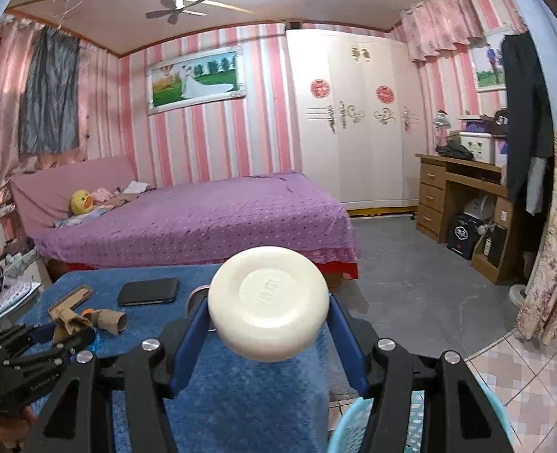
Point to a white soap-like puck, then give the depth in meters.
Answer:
[268, 308], 0.100 meters

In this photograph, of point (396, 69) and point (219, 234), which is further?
point (396, 69)

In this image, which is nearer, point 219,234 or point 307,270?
point 307,270

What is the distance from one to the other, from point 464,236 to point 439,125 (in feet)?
3.27

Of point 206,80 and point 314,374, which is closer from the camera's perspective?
point 314,374

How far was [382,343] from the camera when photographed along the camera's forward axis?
0.07 metres

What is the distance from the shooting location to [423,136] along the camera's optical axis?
2314mm

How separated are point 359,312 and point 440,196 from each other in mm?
1304

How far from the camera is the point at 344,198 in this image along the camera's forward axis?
2.50 meters

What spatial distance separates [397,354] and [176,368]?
74 millimetres

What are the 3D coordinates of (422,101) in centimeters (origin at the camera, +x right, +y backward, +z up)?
(171.2, -219.2, 148.6)

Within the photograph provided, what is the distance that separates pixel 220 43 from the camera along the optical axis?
237.7 cm

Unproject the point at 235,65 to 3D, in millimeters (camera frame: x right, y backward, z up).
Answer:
(-508, -2504, 2032)

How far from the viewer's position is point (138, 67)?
7.720 feet

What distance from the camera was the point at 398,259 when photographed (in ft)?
5.16

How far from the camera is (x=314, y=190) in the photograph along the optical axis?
1.53 m

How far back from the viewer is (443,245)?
1.69 m

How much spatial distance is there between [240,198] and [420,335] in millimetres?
1292
